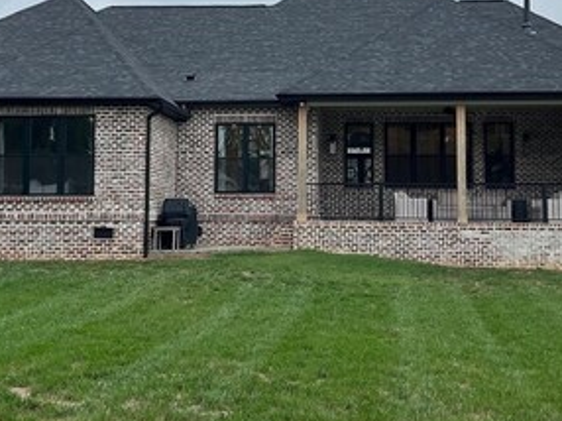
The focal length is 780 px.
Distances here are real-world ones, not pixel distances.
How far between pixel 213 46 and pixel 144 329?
45.5 feet

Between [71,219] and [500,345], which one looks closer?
[500,345]

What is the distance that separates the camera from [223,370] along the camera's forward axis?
7137mm

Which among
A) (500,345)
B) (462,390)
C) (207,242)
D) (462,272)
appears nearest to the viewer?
(462,390)

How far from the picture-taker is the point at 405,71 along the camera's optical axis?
17.9m

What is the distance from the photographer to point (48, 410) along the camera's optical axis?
592 centimetres

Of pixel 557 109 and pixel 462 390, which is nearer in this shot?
pixel 462 390

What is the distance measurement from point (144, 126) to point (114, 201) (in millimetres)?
1718

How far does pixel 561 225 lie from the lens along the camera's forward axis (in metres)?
17.1

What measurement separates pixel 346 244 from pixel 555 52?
6999 mm

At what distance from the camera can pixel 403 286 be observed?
1318 cm

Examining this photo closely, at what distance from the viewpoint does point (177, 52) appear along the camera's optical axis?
2135 centimetres

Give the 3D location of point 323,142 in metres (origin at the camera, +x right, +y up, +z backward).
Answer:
(1.08, 1.76, -19.86)

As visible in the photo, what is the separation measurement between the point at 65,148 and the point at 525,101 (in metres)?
10.0

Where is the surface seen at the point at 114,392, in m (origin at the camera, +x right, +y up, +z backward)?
(-1.33, -1.43, -6.37)

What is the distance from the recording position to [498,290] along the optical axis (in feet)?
43.9

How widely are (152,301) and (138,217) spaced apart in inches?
229

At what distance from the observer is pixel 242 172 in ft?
63.4

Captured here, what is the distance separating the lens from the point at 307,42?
21575 millimetres

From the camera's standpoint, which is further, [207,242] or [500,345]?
[207,242]

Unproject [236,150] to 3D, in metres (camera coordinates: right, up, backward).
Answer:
(-1.11, 1.52, -19.28)

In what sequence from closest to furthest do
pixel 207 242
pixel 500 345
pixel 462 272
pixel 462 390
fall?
pixel 462 390 < pixel 500 345 < pixel 462 272 < pixel 207 242

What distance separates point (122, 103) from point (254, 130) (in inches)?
154
